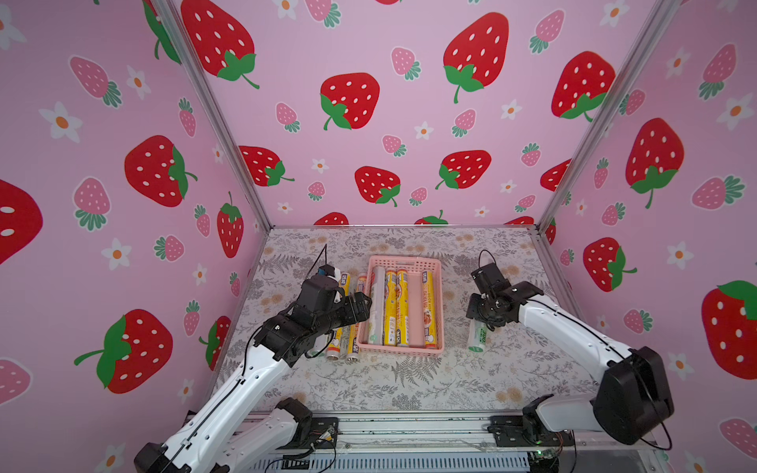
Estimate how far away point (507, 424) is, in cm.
75.9
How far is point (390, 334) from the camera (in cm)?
88.6
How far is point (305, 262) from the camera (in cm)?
112.3
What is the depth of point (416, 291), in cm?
103.1
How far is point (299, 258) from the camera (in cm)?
113.1
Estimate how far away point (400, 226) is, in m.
1.282
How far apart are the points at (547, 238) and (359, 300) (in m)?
0.978
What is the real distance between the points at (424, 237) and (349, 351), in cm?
56.9
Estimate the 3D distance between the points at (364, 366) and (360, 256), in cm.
42.9
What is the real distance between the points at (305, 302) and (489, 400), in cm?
60.6
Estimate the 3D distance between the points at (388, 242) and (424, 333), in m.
0.428
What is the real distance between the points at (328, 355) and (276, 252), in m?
0.507
